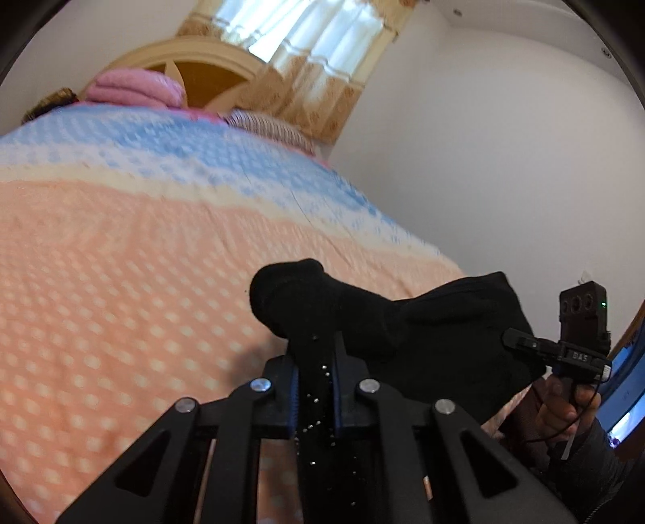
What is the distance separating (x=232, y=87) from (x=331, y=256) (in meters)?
1.597

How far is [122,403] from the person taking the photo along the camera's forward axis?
10.5 centimetres

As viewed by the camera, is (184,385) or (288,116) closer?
(184,385)

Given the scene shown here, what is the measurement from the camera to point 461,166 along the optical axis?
1322 mm

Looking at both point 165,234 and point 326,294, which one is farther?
point 165,234

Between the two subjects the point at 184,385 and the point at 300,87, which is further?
the point at 300,87

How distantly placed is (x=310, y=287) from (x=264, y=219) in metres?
0.301

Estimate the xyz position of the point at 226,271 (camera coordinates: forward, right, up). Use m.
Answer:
(0.247, -0.092, 0.003)

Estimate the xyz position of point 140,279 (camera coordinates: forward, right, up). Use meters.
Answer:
(0.186, -0.161, -0.004)

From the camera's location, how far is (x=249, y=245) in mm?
308

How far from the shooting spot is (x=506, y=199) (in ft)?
3.585

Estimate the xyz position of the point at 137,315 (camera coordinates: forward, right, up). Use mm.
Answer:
(159, -142, -33)

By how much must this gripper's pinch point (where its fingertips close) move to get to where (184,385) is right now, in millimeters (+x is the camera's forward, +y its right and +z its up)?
(8, -88, -40)

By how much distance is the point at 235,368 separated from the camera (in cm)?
16.8

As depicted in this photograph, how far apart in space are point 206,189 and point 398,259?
0.431 m

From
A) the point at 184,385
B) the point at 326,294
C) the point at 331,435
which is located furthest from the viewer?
the point at 184,385

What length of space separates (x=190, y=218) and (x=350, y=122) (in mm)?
1947

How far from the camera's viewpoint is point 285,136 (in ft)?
4.480

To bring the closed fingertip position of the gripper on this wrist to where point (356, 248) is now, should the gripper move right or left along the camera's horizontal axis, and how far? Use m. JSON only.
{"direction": "right", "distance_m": 0.084}

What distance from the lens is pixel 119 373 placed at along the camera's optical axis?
11.8cm

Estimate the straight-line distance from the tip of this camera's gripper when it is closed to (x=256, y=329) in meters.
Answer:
0.091

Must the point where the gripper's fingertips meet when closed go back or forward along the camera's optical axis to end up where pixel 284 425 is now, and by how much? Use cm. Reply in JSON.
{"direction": "back", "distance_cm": 6.5}

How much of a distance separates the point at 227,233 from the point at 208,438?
27.9 centimetres

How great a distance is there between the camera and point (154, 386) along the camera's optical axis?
0.126m

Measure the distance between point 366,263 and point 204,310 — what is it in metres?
0.311

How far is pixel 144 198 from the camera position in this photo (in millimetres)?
286

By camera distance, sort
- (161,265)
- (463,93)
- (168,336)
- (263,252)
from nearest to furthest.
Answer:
(168,336) → (161,265) → (263,252) → (463,93)
